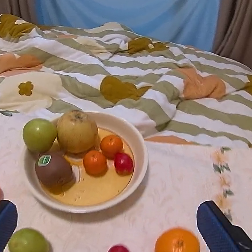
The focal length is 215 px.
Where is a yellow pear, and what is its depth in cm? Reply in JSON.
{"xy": [77, 131], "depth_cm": 33.3}
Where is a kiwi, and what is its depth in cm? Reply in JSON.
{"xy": [53, 169], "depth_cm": 30.0}
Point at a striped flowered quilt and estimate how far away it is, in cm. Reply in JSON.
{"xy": [105, 78], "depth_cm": 78.1}
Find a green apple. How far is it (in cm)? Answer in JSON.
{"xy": [39, 134], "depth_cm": 31.7}
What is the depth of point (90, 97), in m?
0.79
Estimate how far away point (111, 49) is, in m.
1.04
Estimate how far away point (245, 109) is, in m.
0.73
